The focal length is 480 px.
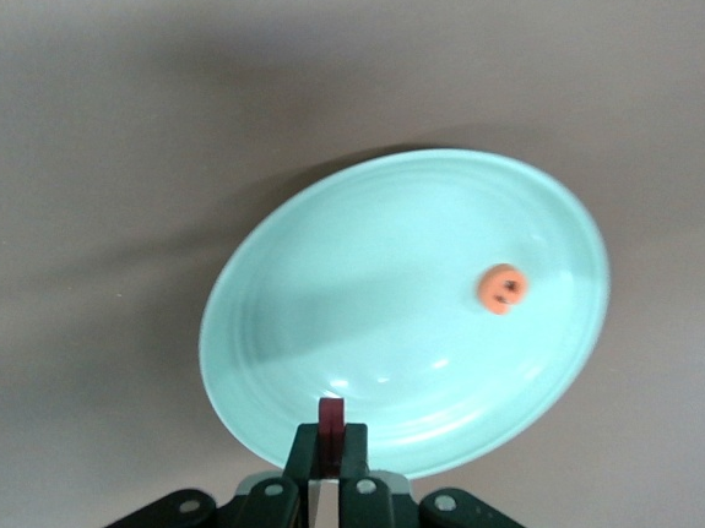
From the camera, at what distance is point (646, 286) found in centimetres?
27.1

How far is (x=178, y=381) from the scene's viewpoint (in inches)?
9.53

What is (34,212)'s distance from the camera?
7.43 inches

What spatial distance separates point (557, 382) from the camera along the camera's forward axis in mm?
261

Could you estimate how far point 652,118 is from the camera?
0.22m

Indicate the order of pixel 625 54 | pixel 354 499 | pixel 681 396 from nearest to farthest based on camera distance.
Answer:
pixel 354 499, pixel 625 54, pixel 681 396

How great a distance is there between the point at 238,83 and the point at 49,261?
10.9 centimetres

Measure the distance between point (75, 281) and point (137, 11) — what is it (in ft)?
0.37

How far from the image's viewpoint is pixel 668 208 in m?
0.25

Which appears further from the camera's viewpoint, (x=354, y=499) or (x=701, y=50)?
(x=701, y=50)

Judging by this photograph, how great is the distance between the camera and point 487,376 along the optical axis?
0.895 feet

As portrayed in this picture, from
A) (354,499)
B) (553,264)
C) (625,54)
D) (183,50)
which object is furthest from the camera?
(553,264)

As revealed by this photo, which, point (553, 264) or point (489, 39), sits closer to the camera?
point (489, 39)

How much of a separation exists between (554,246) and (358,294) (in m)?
0.10

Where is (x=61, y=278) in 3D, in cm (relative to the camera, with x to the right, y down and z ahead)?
(-12.4, 0.6, 20.4)

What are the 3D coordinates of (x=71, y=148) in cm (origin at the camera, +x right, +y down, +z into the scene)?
(-10.6, -4.3, 18.0)

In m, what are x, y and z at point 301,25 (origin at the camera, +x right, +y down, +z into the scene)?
(-0.019, -0.087, 0.174)

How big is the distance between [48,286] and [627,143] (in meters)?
0.27

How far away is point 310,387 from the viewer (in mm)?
254

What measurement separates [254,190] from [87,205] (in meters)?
0.07

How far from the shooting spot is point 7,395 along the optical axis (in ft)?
0.75

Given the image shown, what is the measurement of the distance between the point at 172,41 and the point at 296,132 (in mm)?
54

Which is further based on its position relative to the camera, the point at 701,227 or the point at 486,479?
the point at 486,479
